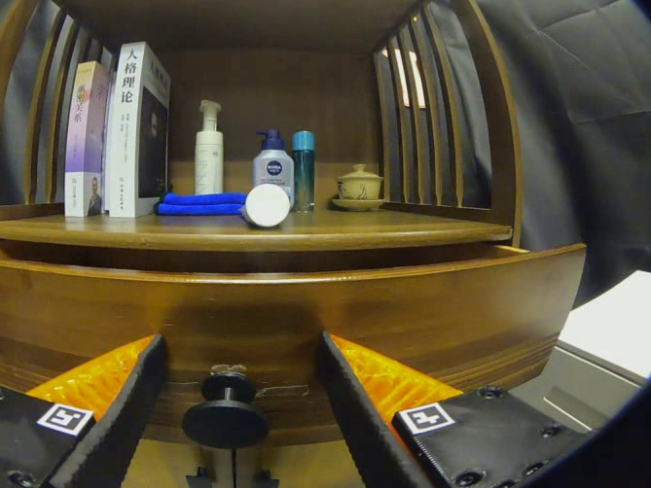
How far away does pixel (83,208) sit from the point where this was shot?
30.1 centimeters.
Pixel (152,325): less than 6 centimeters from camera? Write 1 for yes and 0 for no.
0
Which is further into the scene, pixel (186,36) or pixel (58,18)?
Pixel (186,36).
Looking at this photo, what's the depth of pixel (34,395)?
6.1 centimeters.
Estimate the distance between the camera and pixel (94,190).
32.7 centimeters.
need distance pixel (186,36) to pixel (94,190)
37.1 centimeters.
